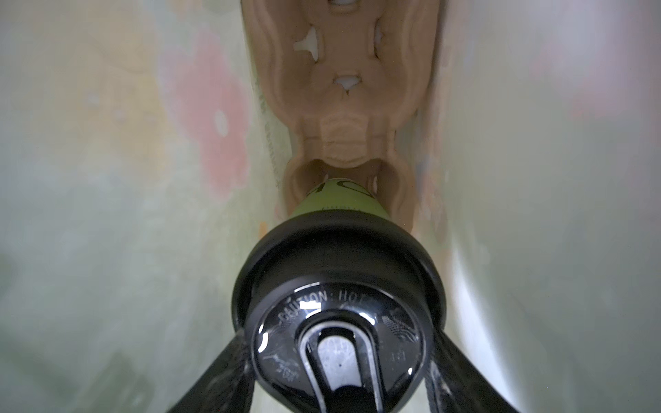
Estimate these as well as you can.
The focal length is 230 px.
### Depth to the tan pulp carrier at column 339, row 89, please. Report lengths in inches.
5.6 in

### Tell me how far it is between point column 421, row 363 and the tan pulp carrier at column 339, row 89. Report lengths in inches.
5.3 in

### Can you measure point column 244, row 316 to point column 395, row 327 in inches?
2.0 in

